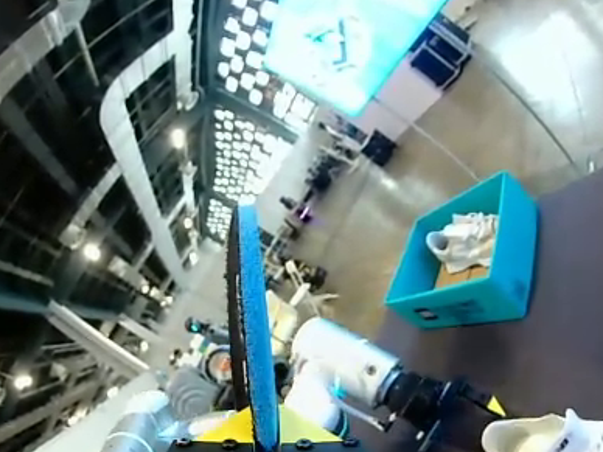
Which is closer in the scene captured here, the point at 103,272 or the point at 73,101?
the point at 73,101

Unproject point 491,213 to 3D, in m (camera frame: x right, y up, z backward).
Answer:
(0.485, 0.052, -0.738)

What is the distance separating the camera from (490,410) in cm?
38.0

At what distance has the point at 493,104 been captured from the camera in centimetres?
302.1

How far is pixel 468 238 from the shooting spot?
725mm

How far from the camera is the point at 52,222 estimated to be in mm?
4903

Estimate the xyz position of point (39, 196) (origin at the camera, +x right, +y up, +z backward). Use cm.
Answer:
(-449.0, 76.2, -438.4)

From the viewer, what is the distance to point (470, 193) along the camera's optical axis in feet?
2.471

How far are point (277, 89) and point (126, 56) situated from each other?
10.458 ft

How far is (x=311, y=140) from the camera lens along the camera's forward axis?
23.916 feet

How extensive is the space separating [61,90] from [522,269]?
5.669 m

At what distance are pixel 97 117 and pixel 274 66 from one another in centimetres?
457.2

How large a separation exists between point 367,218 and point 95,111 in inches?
193.58

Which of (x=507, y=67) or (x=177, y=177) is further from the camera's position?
(x=177, y=177)

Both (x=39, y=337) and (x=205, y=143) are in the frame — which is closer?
(x=39, y=337)

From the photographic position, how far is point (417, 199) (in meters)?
3.664

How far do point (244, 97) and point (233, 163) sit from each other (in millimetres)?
1666

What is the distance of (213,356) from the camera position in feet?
9.742

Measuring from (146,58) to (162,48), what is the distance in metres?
0.408

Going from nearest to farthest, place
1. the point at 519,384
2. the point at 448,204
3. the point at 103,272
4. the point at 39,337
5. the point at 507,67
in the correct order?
the point at 519,384 < the point at 448,204 < the point at 507,67 < the point at 39,337 < the point at 103,272

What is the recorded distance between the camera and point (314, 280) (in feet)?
15.696

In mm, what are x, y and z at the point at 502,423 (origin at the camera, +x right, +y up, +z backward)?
(290, -251, -328)

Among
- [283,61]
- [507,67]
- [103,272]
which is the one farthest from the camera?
[103,272]
